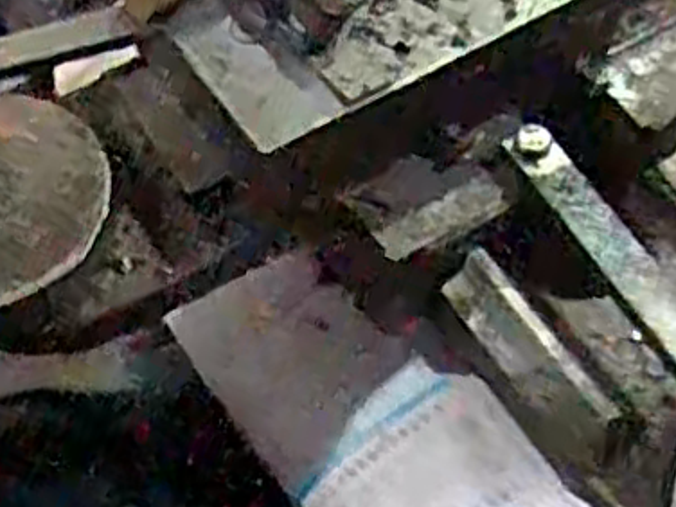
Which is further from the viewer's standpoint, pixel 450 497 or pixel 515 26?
pixel 450 497

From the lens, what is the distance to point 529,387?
0.457 m

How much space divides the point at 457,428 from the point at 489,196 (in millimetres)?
127

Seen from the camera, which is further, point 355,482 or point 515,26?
point 355,482

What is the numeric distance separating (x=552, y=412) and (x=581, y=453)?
1.9 centimetres

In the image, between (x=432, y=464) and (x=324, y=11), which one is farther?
(x=432, y=464)

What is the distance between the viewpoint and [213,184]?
0.480 m

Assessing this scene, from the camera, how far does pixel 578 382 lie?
0.441 meters

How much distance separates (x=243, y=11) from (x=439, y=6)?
0.261 feet

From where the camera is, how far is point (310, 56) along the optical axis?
1.414 ft

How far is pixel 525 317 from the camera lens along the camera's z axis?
17.77 inches

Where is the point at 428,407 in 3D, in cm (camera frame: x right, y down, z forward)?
(4.2, 7.2, 53.5)

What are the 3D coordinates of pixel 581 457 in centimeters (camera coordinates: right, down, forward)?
(9.5, 7.9, 44.7)

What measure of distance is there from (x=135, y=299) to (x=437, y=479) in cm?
17.3

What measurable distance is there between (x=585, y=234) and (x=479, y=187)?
45 millimetres

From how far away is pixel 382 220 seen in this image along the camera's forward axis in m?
0.456

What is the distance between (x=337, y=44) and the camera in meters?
0.433

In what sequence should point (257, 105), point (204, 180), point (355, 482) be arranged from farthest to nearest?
1. point (355, 482)
2. point (204, 180)
3. point (257, 105)

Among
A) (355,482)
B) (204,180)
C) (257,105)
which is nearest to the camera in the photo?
(257,105)

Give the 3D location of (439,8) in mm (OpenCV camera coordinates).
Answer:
(41, -99, 451)

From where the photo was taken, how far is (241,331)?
1.835 feet

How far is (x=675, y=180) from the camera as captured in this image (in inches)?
19.47

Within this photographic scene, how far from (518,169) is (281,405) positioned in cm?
17.8
